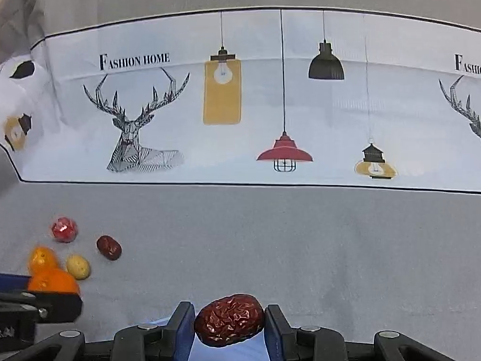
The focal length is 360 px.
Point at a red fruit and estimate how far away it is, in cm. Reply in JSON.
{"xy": [65, 228], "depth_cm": 40.5}
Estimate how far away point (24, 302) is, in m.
0.152
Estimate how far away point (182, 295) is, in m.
0.351
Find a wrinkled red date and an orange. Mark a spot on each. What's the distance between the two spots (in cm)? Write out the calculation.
Wrinkled red date: pixel (234, 318), depth ≈ 13.8 cm
Orange: pixel (49, 280), depth ≈ 20.6 cm
Gap across the image ≈ 11.8 cm
Depth gap = 20.6 - 13.8 = 6.8 cm
Total distance = √(gap across the image² + depth gap²) = √(11.8² + 6.8²) = 13.6 cm
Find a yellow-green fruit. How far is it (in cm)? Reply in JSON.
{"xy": [81, 269], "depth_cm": 36.3}
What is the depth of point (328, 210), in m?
0.431
